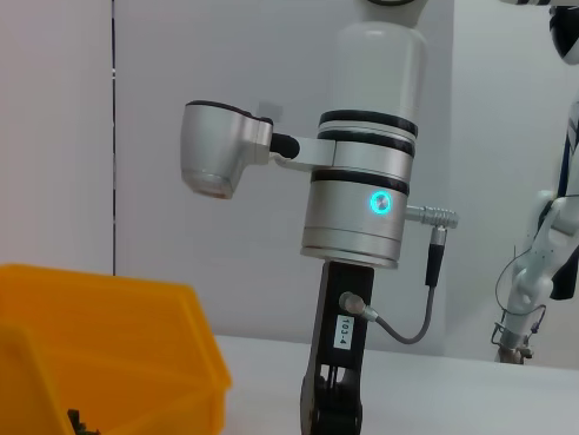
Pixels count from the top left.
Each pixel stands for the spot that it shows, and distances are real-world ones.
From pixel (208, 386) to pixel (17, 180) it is 0.341 m.
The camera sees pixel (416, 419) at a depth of 0.585 m.
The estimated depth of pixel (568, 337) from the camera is 2.361 m.
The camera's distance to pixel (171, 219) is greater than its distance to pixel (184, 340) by 0.371 m.
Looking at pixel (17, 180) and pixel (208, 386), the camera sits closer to pixel (208, 386).
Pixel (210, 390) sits 0.460 m from the camera.
